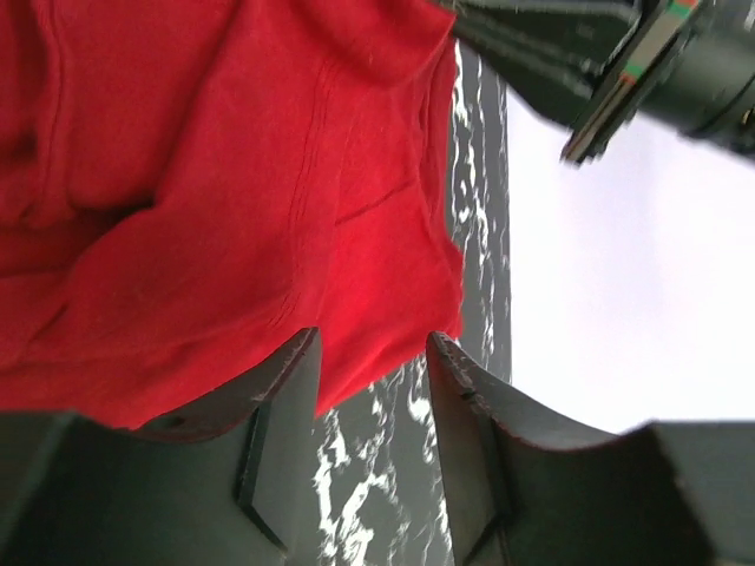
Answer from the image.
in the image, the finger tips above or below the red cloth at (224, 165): below
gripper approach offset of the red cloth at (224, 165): 0.058 m
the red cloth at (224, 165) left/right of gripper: left
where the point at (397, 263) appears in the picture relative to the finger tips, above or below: above
